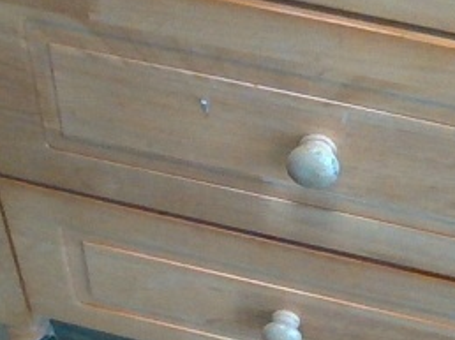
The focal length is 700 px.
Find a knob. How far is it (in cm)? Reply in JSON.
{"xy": [313, 162], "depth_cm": 32.8}
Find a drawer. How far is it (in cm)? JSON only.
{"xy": [152, 277], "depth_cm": 45.2}
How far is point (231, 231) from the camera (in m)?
0.40
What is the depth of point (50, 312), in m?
0.52
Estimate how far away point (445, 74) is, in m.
0.30
